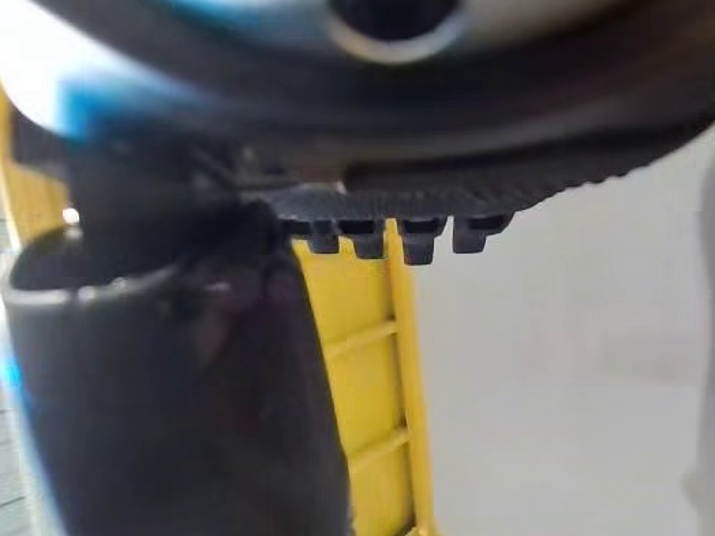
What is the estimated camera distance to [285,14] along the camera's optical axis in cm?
4.9

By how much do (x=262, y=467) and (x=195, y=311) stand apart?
0.027 metres

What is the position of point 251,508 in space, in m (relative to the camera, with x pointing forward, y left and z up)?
(0.062, 0.016, -0.037)

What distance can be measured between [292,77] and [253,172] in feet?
0.048

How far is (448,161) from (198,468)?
0.056 meters

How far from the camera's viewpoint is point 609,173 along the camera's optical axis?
66 millimetres

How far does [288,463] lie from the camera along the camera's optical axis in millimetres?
66

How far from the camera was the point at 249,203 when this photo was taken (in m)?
0.065

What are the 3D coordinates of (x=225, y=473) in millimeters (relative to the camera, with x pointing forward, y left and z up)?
(60, 19, -30)

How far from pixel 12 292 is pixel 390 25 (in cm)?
5.8

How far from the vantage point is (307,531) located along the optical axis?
0.228 feet

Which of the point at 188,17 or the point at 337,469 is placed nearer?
the point at 188,17

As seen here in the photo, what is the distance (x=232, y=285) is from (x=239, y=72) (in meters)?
0.028

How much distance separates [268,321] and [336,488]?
0.119ft

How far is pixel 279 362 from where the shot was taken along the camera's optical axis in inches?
2.57

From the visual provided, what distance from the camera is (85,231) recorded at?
57mm

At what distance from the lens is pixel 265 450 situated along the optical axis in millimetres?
64

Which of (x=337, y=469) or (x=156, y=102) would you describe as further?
(x=337, y=469)

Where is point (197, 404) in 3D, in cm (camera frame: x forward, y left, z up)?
(5.8, 2.3, -1.9)

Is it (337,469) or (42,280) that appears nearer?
(42,280)

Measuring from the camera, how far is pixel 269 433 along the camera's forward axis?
6.4cm
